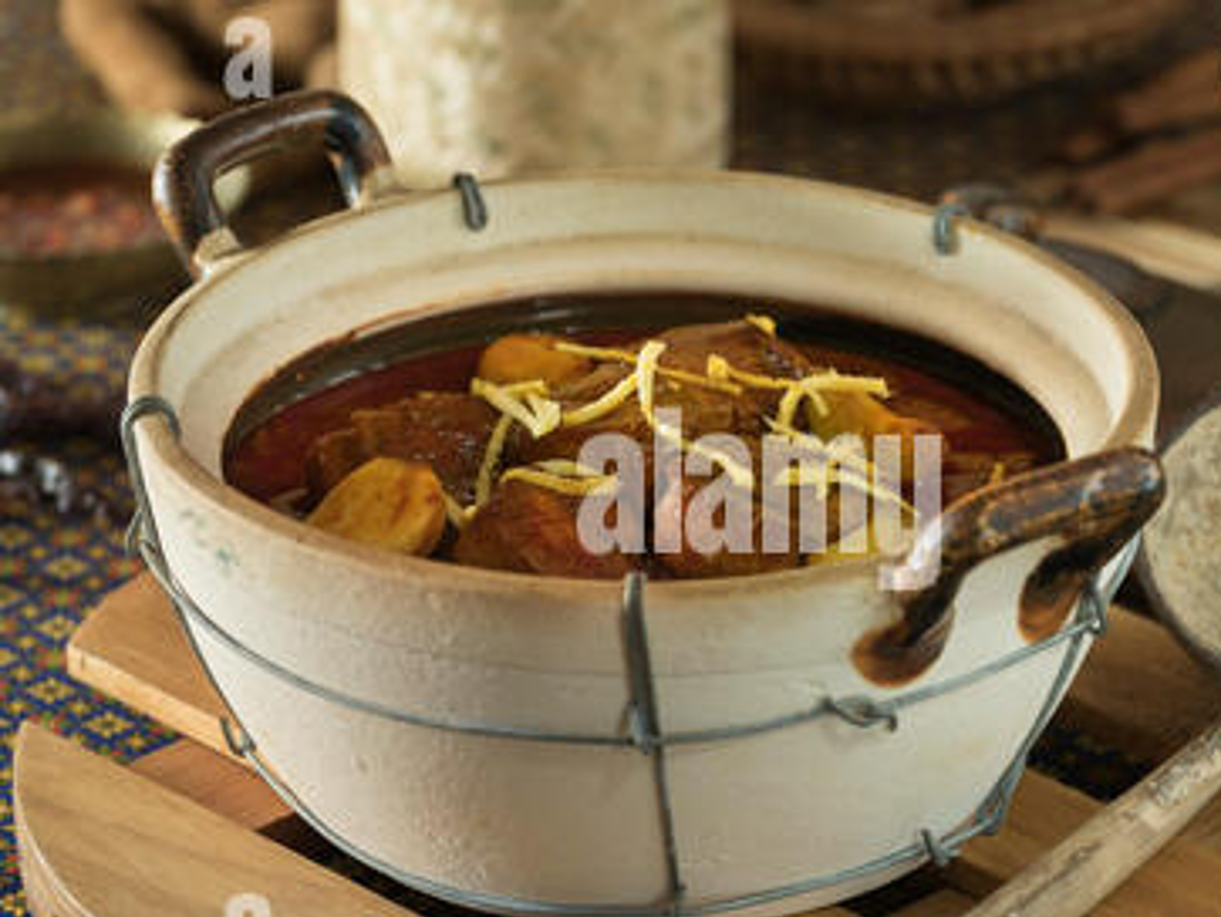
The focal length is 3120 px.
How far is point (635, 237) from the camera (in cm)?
70.0
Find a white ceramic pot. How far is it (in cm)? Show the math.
Pixel: (575, 632)
Edge pixels: (139, 470), (1081, 642)
Span in pixels = √((1081 - 139)² + (642 - 470)²) = 958 px
Physical span ≈ 18.2 cm
Depth = focal length × physical span / span in pixels = 3120 × 18.2 / 958 = 59.3 cm
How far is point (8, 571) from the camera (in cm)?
80.2
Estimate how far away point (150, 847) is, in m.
0.633
